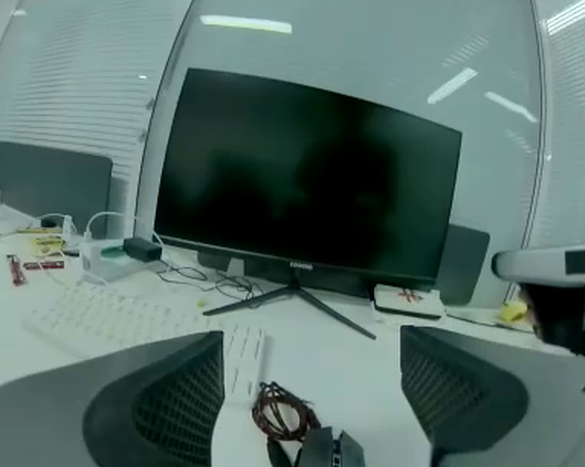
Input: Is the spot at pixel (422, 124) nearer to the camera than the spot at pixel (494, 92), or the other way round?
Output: The spot at pixel (422, 124)
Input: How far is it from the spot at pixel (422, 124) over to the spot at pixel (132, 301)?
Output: 64.0 cm
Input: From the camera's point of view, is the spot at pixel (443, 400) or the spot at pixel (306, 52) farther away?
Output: The spot at pixel (306, 52)
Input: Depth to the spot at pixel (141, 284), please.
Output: 45.0 cm
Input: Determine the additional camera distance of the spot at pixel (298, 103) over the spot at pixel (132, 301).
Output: 6.9 cm
